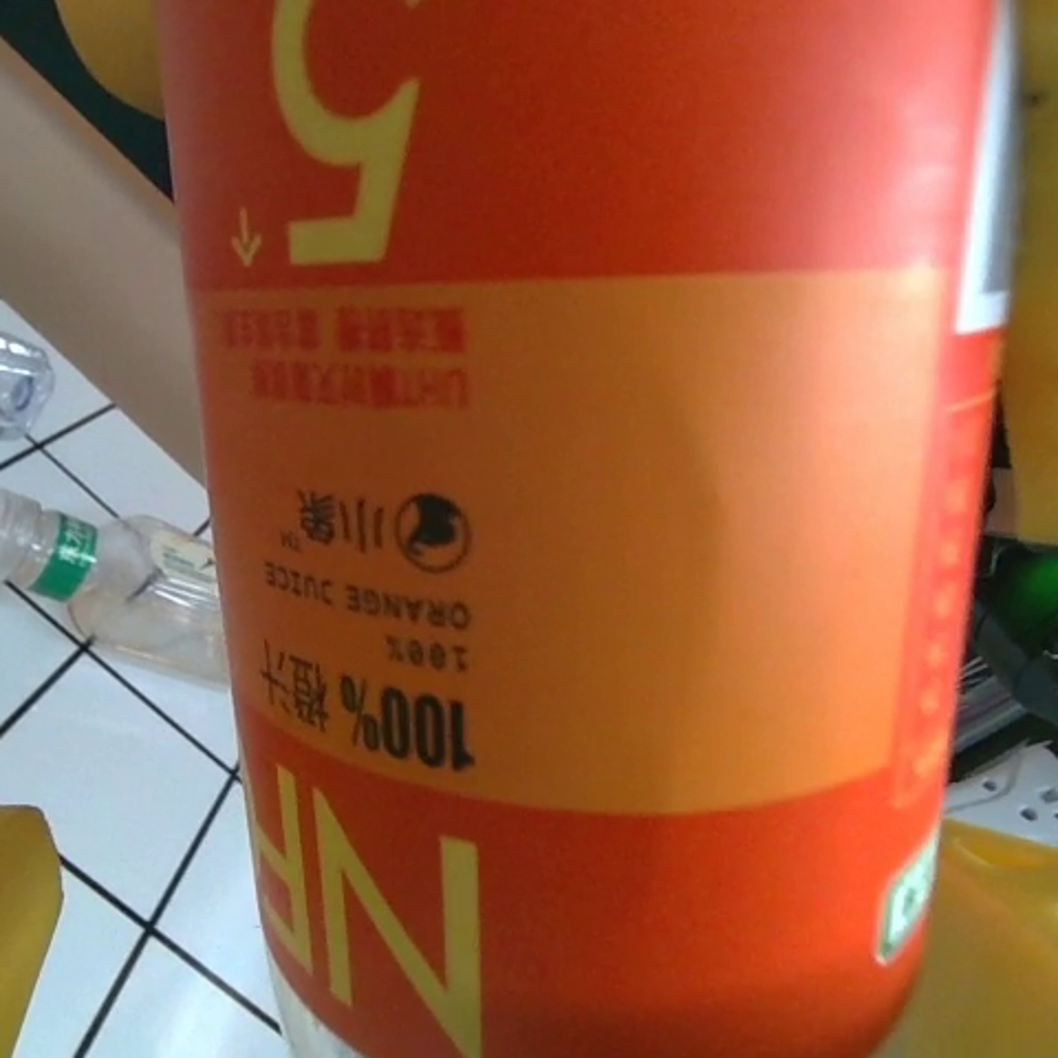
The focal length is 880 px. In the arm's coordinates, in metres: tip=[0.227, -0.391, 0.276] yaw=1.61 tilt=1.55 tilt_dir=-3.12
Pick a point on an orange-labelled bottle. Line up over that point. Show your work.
Orange-labelled bottle: at (600, 307)
Where the gripper would land: (454, 851)
Error right in the picture ≈ -0.039 m (as if seen from straight overhead; perspective puts the point's pixel right of the landing spot)
Error up in the picture ≈ -0.022 m (as if seen from straight overhead; perspective puts the point's pixel above the landing spot)
Picture right, in the arm's axes = (cos(yaw), sin(yaw)) = (cos(1.61), sin(1.61)) = (-0.039, 0.999)
Picture up, in the arm's axes = (-sin(yaw), cos(yaw)) = (-0.999, -0.039)
Move = error right × picture right + error up × picture up = -0.039 × (-0.039, 0.999) + (-0.022) × (-0.999, -0.039) = (0.023, -0.038) m
Goal = tip + move = (0.227, -0.391) + (0.023, -0.038) = (0.250, -0.429) m
Distance to move = √(0.023² + (-0.038)²) = 0.044 m
Lined up before the move (within 0.02 m)? 0.044 ≥ 0.02, so no
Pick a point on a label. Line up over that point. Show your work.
Label: at (76, 549)
Where the gripper would land: (454, 851)
Error right in the picture ≈ -0.040 m
Error up in the picture ≈ 0.298 m
Picture right, in the arm's axes = (cos(yaw), sin(yaw)) = (cos(1.61), sin(1.61)) = (-0.039, 0.999)
Picture up, in the arm's axes = (-sin(yaw), cos(yaw)) = (-0.999, -0.039)
Move = error right × picture right + error up × picture up = -0.040 × (-0.039, 0.999) + 0.298 × (-0.999, -0.039) = (-0.296, -0.052) m
Goal = tip + move = (0.227, -0.391) + (-0.296, -0.052) = (-0.069, -0.443) m
Distance to move = √((-0.296)² + (-0.052)²) = 0.301 m
Lined up before the move (within 0.02 m)? 0.301 ≥ 0.02, so no
